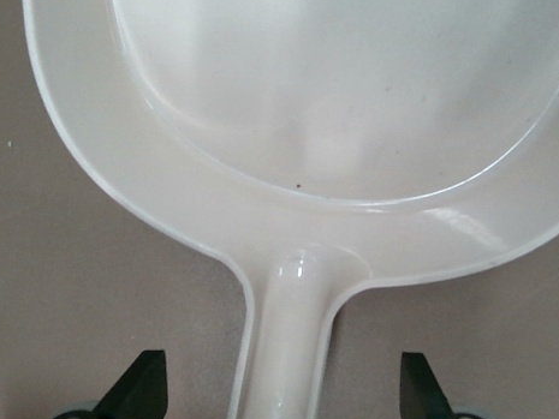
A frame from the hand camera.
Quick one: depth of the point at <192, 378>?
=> 24.6 cm
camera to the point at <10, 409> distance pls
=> 26.6 cm
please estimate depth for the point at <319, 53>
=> 19.4 cm
